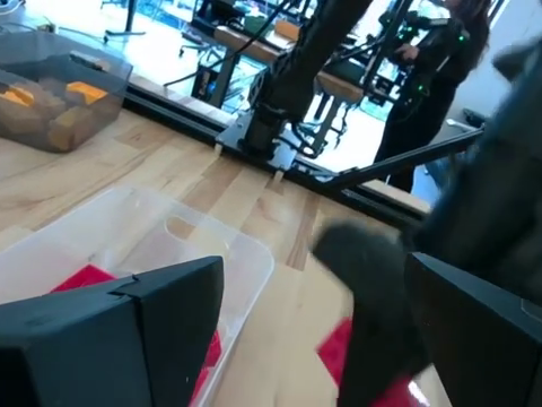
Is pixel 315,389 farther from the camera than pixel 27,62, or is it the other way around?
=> pixel 27,62
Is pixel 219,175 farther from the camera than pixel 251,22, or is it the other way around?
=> pixel 251,22
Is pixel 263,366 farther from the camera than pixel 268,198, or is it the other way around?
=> pixel 268,198
